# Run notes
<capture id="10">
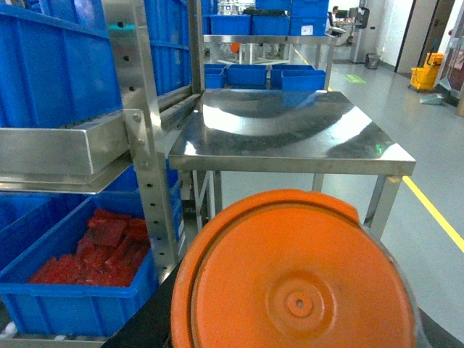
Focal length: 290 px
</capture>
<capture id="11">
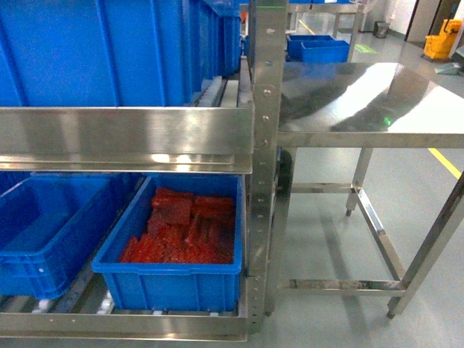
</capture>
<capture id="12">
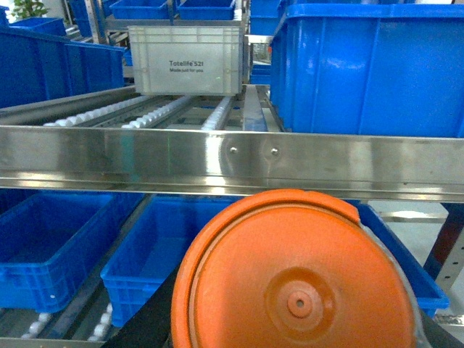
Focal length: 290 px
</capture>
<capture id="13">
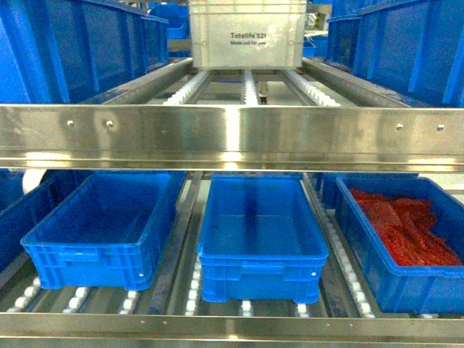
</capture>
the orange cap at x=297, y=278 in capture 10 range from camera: 7.4 centimetres
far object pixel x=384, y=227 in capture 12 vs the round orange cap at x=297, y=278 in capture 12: pixel x=384, y=227 in capture 12
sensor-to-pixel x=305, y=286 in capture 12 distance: 6.9 centimetres
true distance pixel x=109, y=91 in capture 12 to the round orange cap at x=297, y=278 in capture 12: 100.3 centimetres
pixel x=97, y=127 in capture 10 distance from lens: 43.9 centimetres
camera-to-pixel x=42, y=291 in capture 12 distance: 74.4 centimetres
